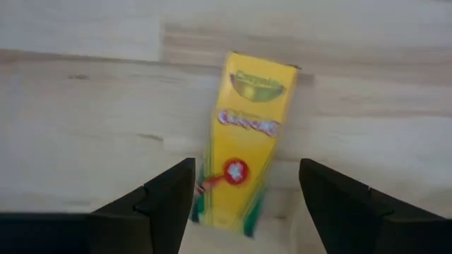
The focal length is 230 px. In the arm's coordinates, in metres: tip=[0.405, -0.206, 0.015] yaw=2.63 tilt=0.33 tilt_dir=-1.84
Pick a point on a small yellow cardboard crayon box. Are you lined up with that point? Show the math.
Small yellow cardboard crayon box: at (244, 141)
Spot straight below the gripper: (248, 162)
Offset right in the image: about -0.002 m
Offset up in the image: about 0.012 m
Image right, in the arm's axes = (cos(yaw), sin(yaw)) = (cos(2.63), sin(2.63)) = (-0.872, 0.490)
Image up, in the arm's axes = (-sin(yaw), cos(yaw)) = (-0.490, -0.872)
Move = offset right * image right + offset up * image up = -0.002 * (-0.872, 0.490) + 0.012 * (-0.490, -0.872) = (-0.004, -0.011) m
Goal = tip + move = (0.405, -0.206) + (-0.004, -0.011) = (0.401, -0.217) m
Length of the move = sqrt((-0.004)^2 + (-0.011)^2) = 0.012 m
Lined up (within 0.02 m)? 0.012 < 0.02, so yes
